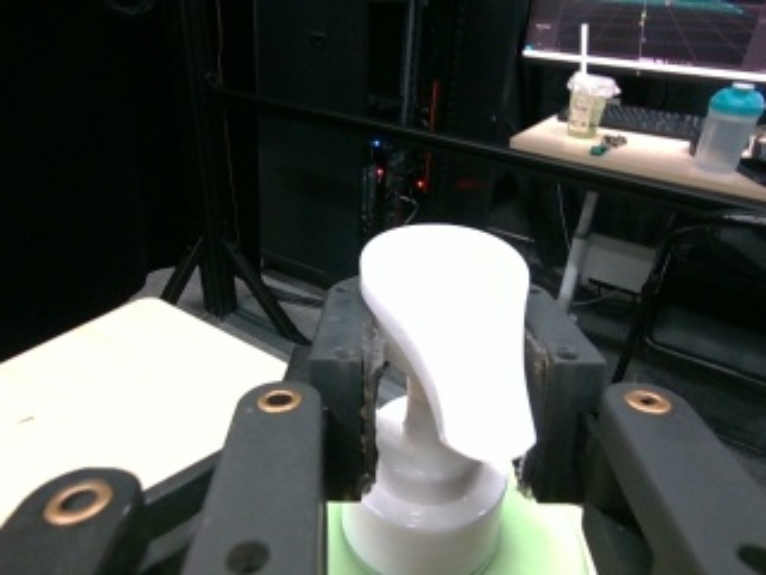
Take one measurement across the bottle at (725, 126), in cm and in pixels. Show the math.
Physical span: about 8.0 cm
Edges: (706, 117), (747, 136)
Span in the image = sqrt((747 - 706)^2 + (136 - 117)^2) = 45 px
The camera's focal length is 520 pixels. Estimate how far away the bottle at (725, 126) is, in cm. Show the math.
Depth = focal length * physical span / span in the image = 520 * 8.0 / 45 = 92.4 cm
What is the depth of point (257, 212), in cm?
174.1
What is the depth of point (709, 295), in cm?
110.2
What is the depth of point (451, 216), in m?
2.135
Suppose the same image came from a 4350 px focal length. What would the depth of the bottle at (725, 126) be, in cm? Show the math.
Depth = focal length * physical span / span in the image = 4350 * 8.0 / 45 = 773.3 cm
